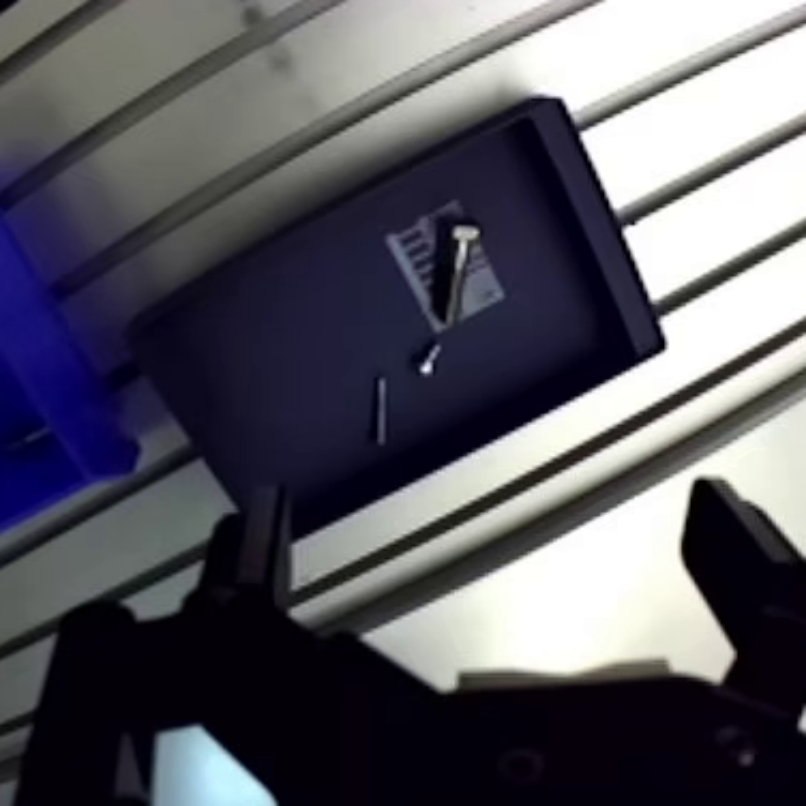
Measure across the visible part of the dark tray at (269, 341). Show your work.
True size ≈ 20.8 cm
Edge pixels: (191, 435), (611, 216)
Size in the image = √((611 - 191)² + (435 - 216)²) = 474 px
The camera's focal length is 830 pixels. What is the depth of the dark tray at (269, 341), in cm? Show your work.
Distance = focal length × true size / size in the image = 830 × 20.8 / 474 = 36.4 cm
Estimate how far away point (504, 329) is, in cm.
37.3
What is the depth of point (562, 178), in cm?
32.6
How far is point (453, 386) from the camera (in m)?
0.38
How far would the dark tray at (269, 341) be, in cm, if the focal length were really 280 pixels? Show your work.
Distance = focal length × true size / size in the image = 280 × 20.8 / 474 = 12.3 cm
